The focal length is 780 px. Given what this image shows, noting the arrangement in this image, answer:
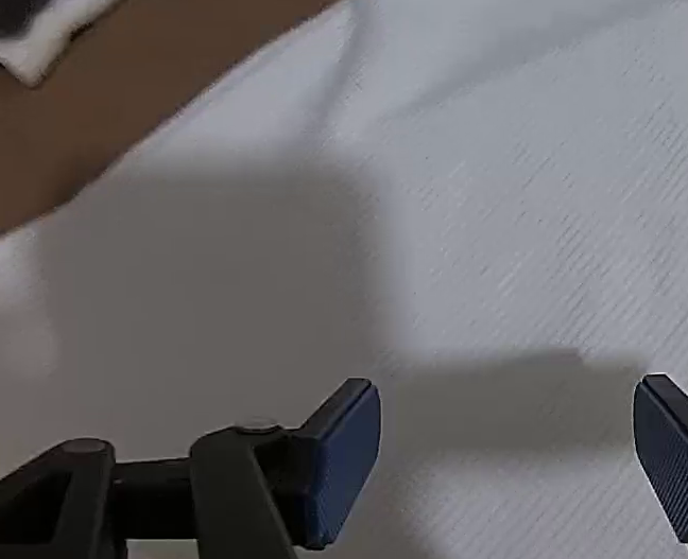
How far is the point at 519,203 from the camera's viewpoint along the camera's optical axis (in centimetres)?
22.5

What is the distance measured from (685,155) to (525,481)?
109 millimetres

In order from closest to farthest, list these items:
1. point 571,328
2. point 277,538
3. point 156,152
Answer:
1. point 277,538
2. point 571,328
3. point 156,152

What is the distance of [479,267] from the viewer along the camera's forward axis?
0.217 m

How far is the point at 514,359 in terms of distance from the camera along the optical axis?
0.662ft

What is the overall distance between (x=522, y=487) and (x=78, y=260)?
153mm

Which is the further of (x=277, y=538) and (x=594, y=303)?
(x=594, y=303)

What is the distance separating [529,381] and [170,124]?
0.501 feet

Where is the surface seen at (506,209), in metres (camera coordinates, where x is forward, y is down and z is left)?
(0.225, -0.020, -0.047)

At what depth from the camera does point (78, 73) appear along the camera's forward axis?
31.7 cm

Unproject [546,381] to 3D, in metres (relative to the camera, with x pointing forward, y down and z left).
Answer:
(0.197, 0.026, -0.051)

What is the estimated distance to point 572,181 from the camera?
225 mm

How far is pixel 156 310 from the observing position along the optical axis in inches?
9.17

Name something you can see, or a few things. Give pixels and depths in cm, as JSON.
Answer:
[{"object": "white garment", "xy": [622, 120], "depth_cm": 23.1}]

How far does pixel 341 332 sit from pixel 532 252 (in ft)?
0.187

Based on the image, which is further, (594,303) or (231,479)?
(594,303)

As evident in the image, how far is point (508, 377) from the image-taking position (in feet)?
0.656

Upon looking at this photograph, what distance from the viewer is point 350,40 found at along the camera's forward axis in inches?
10.80
